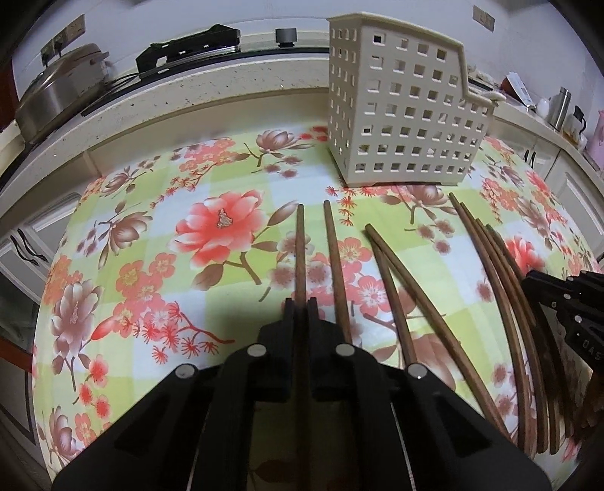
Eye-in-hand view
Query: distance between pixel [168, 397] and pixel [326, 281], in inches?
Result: 4 in.
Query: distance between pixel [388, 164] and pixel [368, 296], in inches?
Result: 5 in.
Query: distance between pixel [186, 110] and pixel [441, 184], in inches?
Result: 12 in.
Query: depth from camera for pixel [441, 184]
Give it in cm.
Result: 21 cm.
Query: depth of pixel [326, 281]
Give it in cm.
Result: 15 cm.
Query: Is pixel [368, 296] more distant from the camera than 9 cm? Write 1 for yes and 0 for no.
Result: 1
